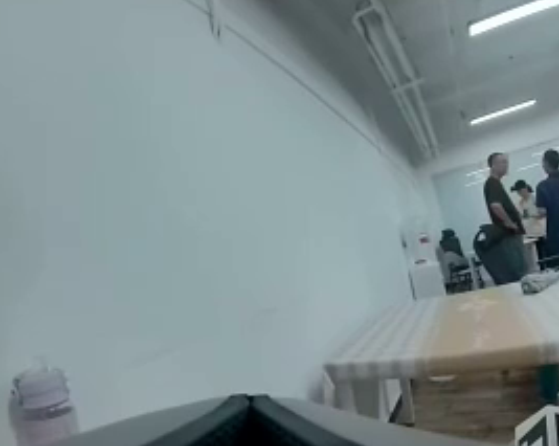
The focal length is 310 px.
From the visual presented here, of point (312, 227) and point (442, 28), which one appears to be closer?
point (312, 227)

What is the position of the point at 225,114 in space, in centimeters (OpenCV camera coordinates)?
(-18.6, -38.4, 106.9)

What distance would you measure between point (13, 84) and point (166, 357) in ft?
2.149

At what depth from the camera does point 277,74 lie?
1.576m

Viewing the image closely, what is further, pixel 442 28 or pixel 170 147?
pixel 442 28

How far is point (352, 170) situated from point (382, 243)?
0.616 m

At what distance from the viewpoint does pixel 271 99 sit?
1.424m

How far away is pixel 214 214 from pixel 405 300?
7.521ft

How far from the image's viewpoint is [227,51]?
120.3cm

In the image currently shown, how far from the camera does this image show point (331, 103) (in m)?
2.280

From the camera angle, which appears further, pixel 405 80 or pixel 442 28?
pixel 442 28

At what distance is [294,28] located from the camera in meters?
2.143

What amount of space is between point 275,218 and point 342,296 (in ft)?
1.947

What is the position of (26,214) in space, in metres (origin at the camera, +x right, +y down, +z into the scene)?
(-0.445, -0.020, 0.459)

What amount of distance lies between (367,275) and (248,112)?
1219 millimetres

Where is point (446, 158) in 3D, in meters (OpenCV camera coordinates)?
(3.800, -1.488, 6.781)

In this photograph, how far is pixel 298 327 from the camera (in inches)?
43.14

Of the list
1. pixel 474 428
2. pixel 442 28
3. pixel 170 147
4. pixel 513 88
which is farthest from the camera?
pixel 513 88

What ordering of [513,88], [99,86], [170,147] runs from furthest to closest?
[513,88]
[170,147]
[99,86]

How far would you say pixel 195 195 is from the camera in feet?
2.758

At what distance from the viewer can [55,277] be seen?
47.7cm

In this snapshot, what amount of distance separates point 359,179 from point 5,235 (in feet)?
7.118

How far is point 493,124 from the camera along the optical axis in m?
5.763
